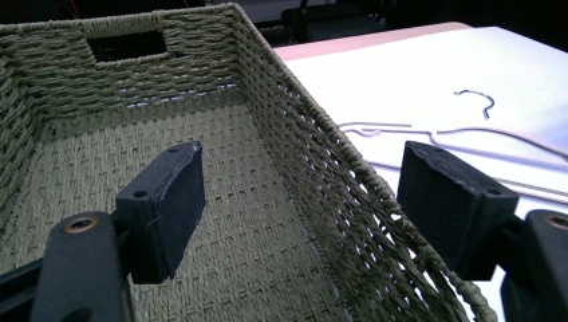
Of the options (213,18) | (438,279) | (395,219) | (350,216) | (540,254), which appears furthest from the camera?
(213,18)

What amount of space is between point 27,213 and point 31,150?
8.8 cm

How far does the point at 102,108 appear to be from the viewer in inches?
14.49

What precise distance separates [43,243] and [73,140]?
0.14 meters

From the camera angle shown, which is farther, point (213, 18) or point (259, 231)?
point (213, 18)

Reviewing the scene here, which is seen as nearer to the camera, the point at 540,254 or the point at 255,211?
the point at 540,254

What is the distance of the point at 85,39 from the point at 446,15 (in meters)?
1.35

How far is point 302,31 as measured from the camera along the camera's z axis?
1212 millimetres

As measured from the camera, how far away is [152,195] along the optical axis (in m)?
0.07

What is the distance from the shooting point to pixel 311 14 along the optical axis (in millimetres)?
1372

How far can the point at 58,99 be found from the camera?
1.126 ft

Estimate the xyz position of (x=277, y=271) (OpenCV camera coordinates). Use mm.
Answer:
(-5, 87, 230)

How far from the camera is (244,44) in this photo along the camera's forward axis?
0.34 m

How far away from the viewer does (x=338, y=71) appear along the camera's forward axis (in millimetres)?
486

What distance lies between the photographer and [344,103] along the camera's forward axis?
0.42 meters

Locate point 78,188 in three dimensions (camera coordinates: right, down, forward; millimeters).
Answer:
(-204, 27, 286)

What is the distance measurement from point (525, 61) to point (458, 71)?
0.16m
